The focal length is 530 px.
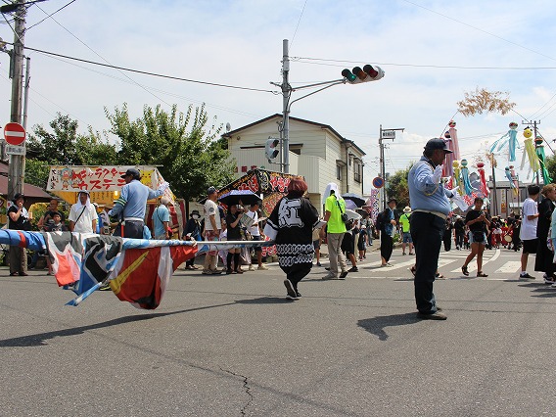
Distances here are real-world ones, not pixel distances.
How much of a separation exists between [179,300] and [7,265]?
31.9 ft

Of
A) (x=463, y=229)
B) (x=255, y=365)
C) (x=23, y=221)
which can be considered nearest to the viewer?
(x=255, y=365)

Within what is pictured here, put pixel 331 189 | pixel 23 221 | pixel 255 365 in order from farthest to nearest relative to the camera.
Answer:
pixel 23 221
pixel 331 189
pixel 255 365

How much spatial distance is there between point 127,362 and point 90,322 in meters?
1.81

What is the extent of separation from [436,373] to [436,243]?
2.22 meters

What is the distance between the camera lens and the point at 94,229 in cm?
1032

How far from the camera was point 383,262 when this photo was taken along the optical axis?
13.9 meters

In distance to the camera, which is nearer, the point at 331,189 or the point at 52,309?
the point at 52,309

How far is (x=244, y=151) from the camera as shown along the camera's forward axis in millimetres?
32836

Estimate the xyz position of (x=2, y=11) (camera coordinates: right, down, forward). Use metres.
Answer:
(-7.41, -5.30, 14.14)

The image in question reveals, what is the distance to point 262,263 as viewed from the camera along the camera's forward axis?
14.7 meters

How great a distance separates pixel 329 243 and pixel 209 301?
3863 millimetres

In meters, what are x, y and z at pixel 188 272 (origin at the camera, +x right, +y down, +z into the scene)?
(-2.12, 1.52, 12.46)

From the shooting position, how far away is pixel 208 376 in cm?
378

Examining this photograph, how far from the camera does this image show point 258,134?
118 feet

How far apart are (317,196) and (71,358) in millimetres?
30586

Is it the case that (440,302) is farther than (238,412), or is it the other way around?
(440,302)

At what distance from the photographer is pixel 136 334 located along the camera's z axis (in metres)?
5.11

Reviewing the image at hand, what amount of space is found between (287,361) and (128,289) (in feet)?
7.25

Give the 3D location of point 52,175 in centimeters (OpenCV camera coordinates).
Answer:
(-743, -108, 1732)

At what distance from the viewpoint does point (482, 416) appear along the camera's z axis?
3042 millimetres

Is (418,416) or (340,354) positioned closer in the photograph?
(418,416)

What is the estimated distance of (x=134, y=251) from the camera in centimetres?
560
